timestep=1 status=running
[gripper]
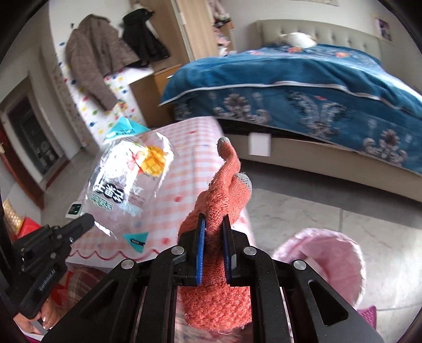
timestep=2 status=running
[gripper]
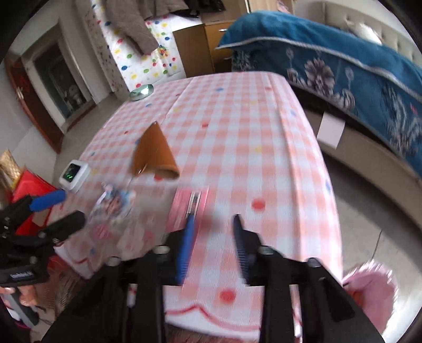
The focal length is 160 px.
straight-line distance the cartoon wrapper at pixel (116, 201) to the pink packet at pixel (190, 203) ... 10 centimetres
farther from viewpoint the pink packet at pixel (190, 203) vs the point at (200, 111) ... the point at (200, 111)
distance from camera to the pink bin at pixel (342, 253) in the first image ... 28 centimetres
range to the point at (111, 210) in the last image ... 17 centimetres
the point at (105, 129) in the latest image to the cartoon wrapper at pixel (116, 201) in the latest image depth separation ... 14 centimetres
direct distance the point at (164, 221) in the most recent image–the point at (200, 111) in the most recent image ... 19 centimetres
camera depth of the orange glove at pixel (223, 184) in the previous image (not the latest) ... 12 centimetres
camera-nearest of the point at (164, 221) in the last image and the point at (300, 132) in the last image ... the point at (164, 221) in the last image
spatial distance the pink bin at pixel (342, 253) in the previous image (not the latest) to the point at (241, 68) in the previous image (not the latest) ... 62 centimetres
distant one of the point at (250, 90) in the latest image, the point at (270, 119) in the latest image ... the point at (250, 90) in the latest image
